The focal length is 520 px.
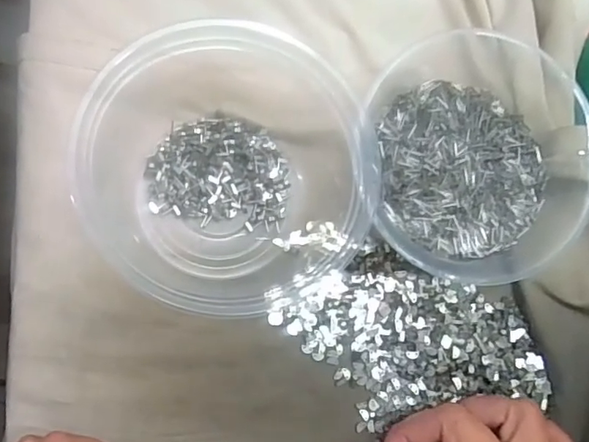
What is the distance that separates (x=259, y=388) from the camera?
269 millimetres

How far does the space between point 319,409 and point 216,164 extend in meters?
0.141

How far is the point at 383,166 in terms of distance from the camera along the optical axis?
0.276 metres

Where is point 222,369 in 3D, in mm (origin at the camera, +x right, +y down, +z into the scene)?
(-38, 78, 267)

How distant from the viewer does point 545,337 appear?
29.4 centimetres

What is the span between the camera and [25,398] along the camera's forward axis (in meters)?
0.246

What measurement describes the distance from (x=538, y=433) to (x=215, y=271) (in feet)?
0.564

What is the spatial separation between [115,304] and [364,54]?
198 millimetres

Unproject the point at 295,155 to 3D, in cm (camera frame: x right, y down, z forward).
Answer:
(0.0, -3.6, 29.3)

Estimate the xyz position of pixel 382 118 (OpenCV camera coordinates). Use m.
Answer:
(0.044, -0.052, 0.283)

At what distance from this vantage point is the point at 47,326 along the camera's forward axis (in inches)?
9.76

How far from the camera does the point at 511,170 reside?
29.2 centimetres

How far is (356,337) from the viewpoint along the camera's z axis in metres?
0.281

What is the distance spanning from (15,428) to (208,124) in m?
0.188

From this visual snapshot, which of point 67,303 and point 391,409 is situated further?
point 391,409

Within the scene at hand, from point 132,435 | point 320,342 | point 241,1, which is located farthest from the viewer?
point 241,1

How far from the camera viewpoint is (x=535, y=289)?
0.296 meters

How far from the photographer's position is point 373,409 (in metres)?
0.277

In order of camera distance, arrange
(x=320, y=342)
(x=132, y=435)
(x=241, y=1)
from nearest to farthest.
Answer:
(x=132, y=435)
(x=320, y=342)
(x=241, y=1)

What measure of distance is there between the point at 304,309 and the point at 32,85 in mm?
189

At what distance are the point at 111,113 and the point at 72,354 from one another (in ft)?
0.422

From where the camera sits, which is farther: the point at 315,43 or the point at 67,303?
the point at 315,43

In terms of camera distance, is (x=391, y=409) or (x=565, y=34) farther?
(x=565, y=34)
